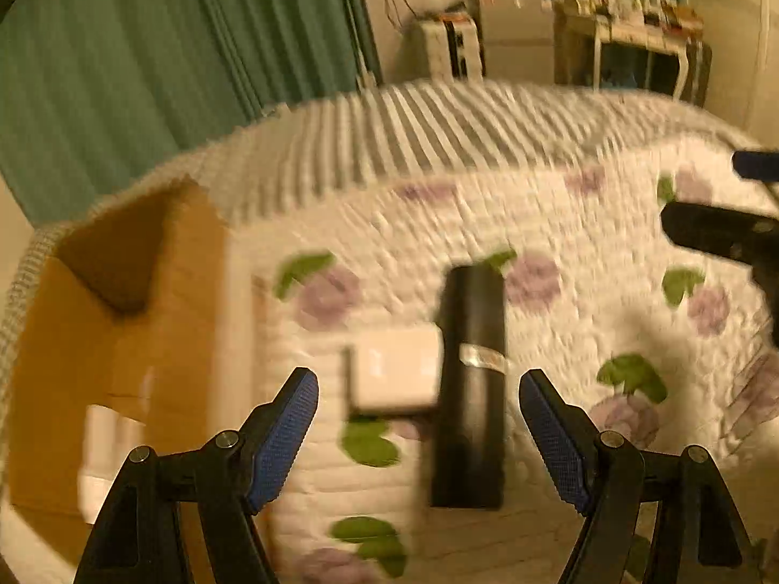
[request] Roughly how far is the small white box at (395, 368) from the floral quilt at (591, 306) in the actual scene? Report lengths in mm.
[reply] 136
[request] Find the true width of the small white box at (395, 368). Report lengths in mm.
[reply] 51
